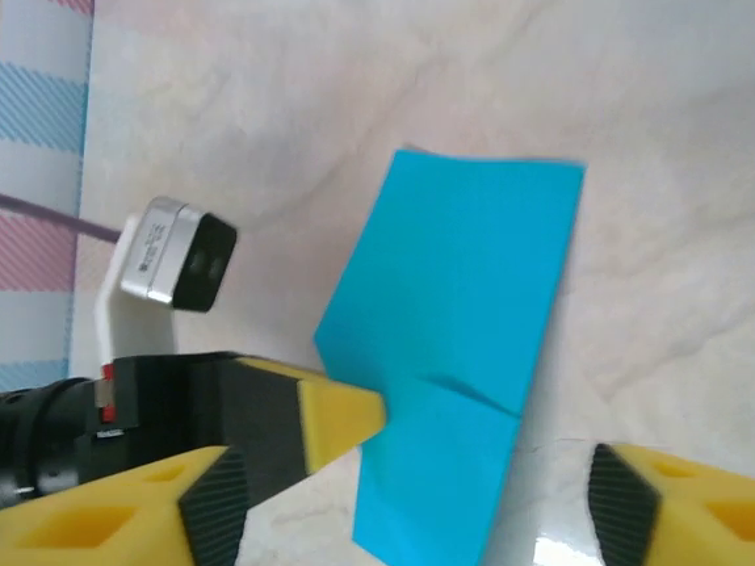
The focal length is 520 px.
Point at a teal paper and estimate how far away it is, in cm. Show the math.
Pixel: (433, 322)
Edge pixels: (370, 552), (477, 160)
Size in pixels = sqrt((477 - 370)**2 + (552 - 160)**2) = 406 px
True size ~ 19.7 cm
Distance = focal length * true size / size in pixels = 520 * 19.7 / 406 = 25.2 cm
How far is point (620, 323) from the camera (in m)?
0.18
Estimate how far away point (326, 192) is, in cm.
29.8
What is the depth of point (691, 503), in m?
0.07
